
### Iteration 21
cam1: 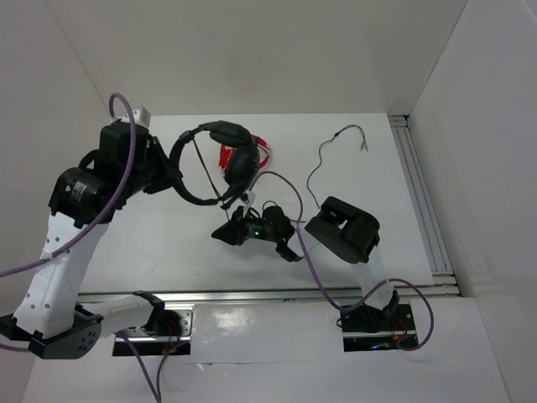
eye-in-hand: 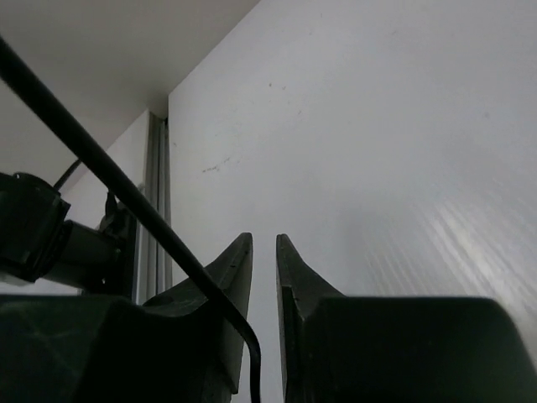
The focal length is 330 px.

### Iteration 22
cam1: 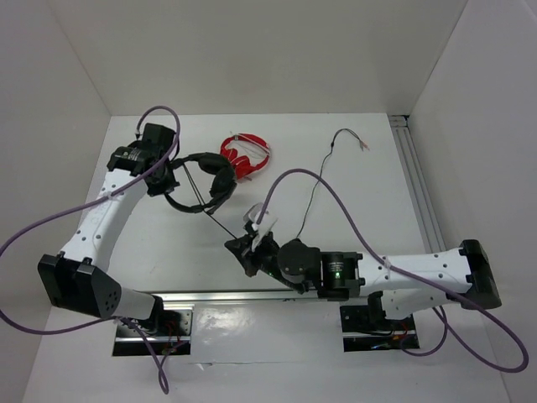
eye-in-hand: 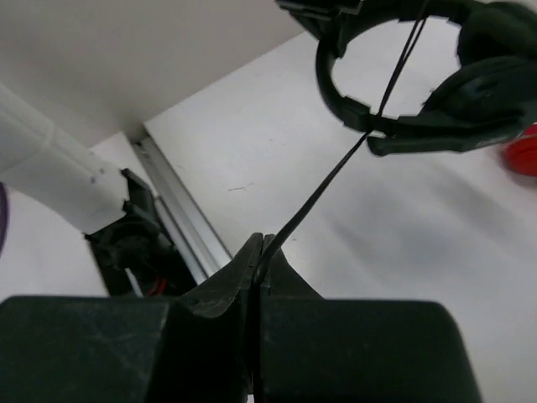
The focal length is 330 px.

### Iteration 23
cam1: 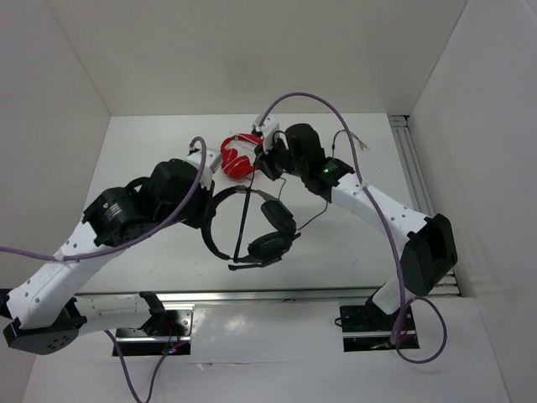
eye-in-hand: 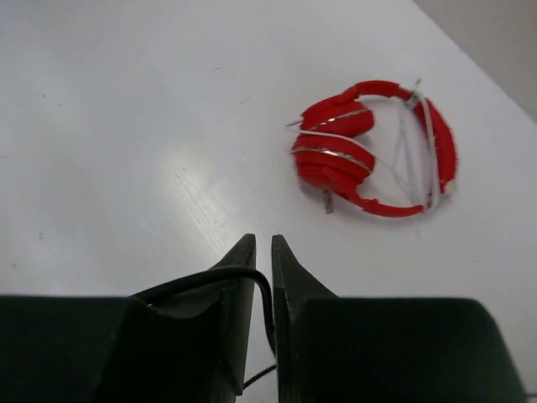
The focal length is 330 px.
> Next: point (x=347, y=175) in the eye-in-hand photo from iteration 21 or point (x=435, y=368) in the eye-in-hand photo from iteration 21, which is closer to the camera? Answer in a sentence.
Of point (x=347, y=175) in the eye-in-hand photo from iteration 21 and point (x=435, y=368) in the eye-in-hand photo from iteration 21, nearest the camera position is point (x=435, y=368) in the eye-in-hand photo from iteration 21.
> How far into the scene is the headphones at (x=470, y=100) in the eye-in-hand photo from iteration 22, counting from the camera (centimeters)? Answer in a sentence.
The depth of the headphones at (x=470, y=100) in the eye-in-hand photo from iteration 22 is 23 centimeters.
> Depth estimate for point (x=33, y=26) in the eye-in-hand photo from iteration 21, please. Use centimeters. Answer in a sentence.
In camera coordinates, point (x=33, y=26) in the eye-in-hand photo from iteration 21 has a depth of 43 centimeters.
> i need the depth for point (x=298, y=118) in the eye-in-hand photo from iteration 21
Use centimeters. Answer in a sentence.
The camera sees point (x=298, y=118) in the eye-in-hand photo from iteration 21 at a depth of 29 centimeters.
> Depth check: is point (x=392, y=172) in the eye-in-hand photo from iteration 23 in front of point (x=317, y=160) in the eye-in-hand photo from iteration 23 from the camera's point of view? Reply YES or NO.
NO.
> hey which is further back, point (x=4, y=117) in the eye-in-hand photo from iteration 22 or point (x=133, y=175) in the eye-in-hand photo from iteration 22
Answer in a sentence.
Between point (x=4, y=117) in the eye-in-hand photo from iteration 22 and point (x=133, y=175) in the eye-in-hand photo from iteration 22, the object deeper in the scene is point (x=133, y=175) in the eye-in-hand photo from iteration 22.
